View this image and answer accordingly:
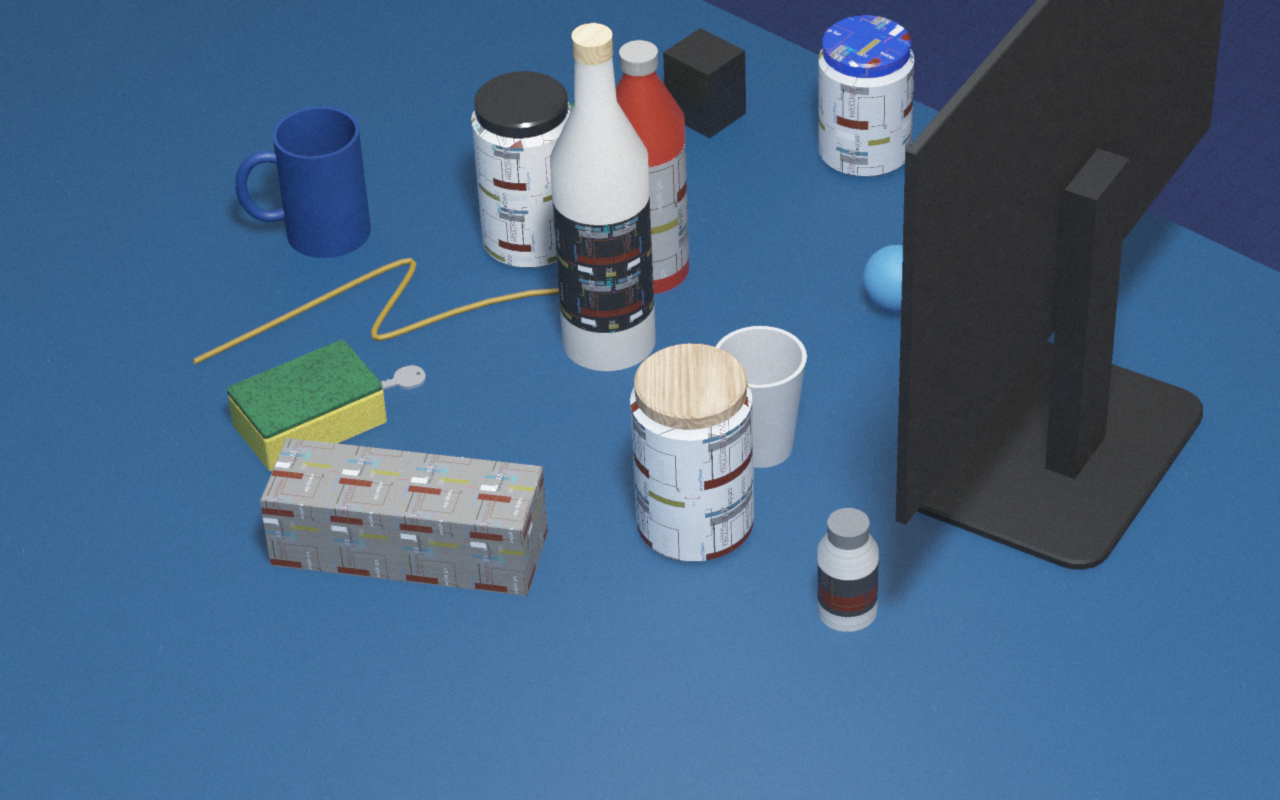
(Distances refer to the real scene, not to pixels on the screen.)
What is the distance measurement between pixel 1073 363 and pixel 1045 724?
277 millimetres

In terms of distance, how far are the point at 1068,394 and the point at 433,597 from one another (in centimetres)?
49.7

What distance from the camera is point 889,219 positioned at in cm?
262.7

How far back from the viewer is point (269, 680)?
88.76 inches

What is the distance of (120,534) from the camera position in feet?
7.789

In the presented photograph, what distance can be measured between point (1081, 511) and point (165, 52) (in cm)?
100.4

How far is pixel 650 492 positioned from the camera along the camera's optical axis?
7.524 feet

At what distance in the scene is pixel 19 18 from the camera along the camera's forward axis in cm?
289.7

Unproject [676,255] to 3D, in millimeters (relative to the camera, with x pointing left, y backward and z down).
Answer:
(-30, -2550, -119)

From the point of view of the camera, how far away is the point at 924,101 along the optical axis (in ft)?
12.743

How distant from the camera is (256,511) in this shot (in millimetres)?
2388

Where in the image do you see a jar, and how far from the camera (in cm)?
(693, 452), 224.8 cm

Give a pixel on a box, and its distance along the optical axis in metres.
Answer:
[405, 516], 2.278 metres

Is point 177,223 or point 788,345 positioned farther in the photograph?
point 177,223

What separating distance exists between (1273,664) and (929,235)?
0.464 metres

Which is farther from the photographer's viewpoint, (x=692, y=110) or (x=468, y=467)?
(x=692, y=110)

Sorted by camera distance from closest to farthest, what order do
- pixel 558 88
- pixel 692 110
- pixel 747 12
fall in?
pixel 558 88 < pixel 692 110 < pixel 747 12

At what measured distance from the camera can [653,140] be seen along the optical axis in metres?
2.462

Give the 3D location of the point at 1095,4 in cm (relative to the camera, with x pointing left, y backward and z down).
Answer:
(-31.2, -212.9, -27.1)
